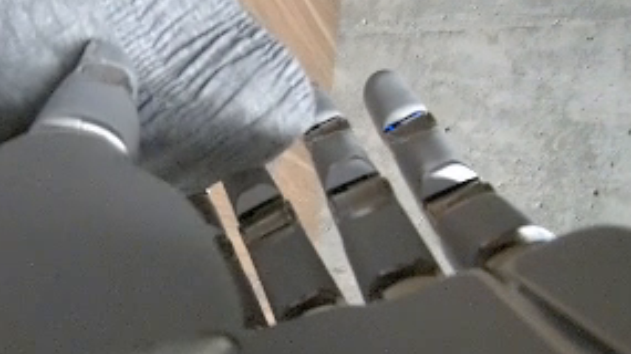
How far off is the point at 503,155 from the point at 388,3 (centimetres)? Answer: about 23.3 centimetres
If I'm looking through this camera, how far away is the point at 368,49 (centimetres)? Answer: about 72.2 centimetres
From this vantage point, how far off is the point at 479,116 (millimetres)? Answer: about 686 millimetres
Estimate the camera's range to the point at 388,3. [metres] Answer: about 0.720 metres
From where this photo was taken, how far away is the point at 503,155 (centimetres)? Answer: about 67.9 centimetres
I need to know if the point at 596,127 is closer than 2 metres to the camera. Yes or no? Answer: yes
